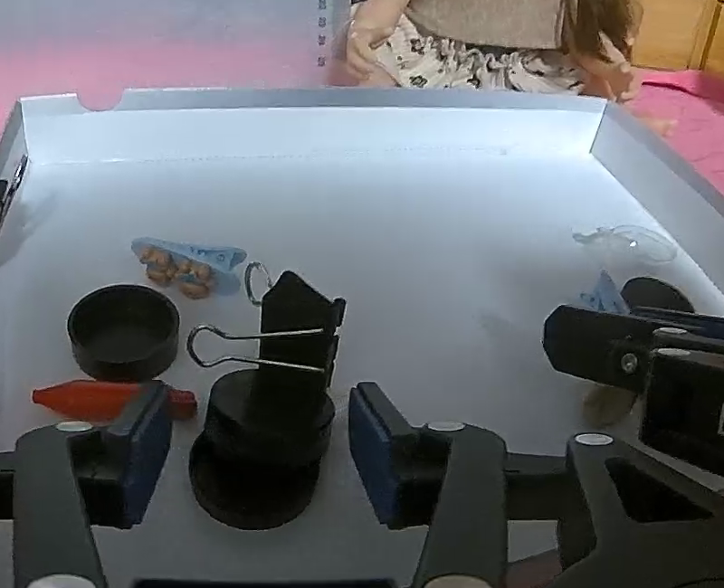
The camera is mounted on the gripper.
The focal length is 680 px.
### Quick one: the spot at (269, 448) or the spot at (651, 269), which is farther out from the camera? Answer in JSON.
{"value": "spot at (651, 269)"}

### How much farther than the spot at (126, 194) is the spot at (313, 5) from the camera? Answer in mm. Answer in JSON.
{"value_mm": 82}

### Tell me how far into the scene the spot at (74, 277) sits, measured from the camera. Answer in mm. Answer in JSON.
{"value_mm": 213}

